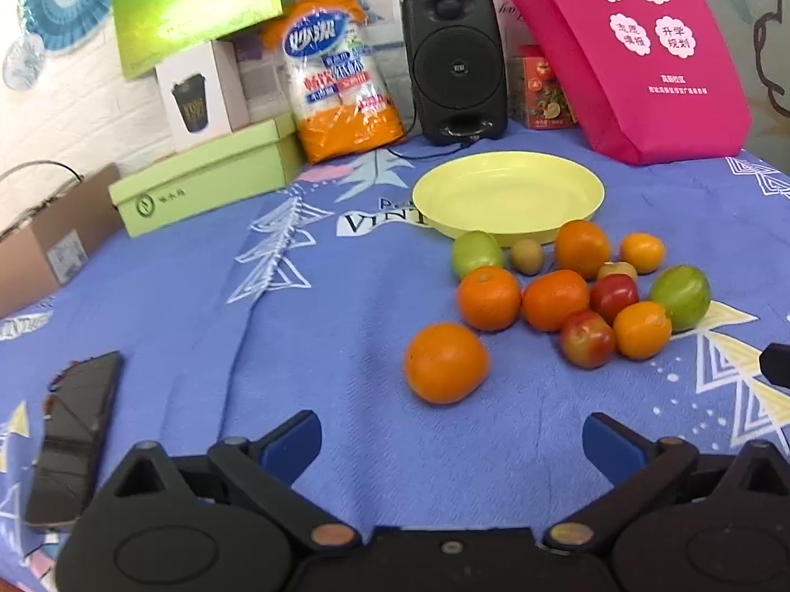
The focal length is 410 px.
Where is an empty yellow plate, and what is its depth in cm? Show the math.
Location: (509, 195)
Edges: (411, 199), (604, 199)
Size in the image = 604 - 411 = 193 px
True size ≈ 17.9 cm
Depth = focal length × true size / size in the image = 410 × 17.9 / 193 = 38.0 cm
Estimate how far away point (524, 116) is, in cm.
54.9
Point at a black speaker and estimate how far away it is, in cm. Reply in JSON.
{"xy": [455, 63], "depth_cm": 45.7}
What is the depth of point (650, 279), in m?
0.273
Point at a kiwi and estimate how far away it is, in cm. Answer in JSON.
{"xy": [526, 256], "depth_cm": 28.7}
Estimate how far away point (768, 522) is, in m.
0.048
